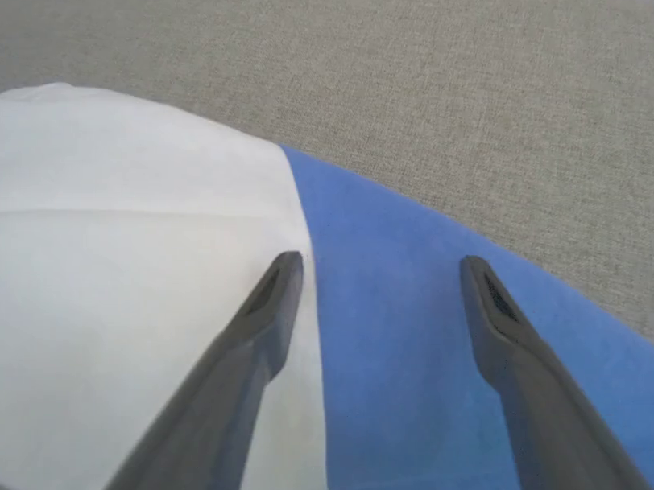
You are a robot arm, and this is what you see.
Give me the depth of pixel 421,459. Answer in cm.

10.6 cm

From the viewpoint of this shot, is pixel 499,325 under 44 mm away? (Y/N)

N

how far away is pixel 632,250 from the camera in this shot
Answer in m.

0.130 m

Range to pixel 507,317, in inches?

3.3 in

